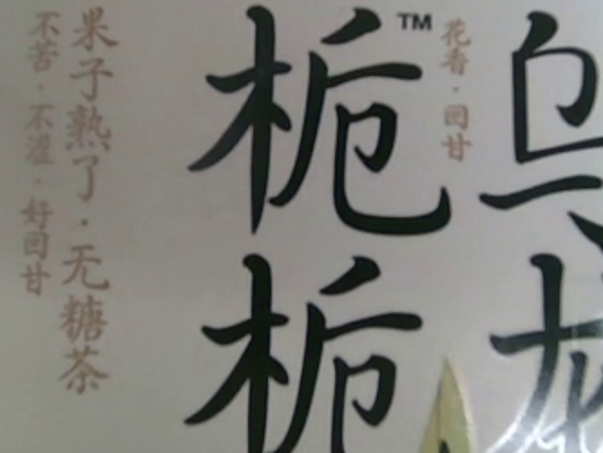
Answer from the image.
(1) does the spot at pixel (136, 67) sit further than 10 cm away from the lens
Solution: no
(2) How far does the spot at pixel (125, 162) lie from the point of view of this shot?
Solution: approx. 5.5 cm
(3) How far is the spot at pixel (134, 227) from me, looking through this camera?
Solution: approx. 5.5 cm
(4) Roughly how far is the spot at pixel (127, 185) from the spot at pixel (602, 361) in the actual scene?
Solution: approx. 3.9 cm
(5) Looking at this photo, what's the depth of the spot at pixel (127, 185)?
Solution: approx. 5.5 cm
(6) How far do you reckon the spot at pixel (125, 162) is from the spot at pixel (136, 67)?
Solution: approx. 0.8 cm
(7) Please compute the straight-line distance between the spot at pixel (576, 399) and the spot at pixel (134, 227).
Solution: approx. 3.6 cm
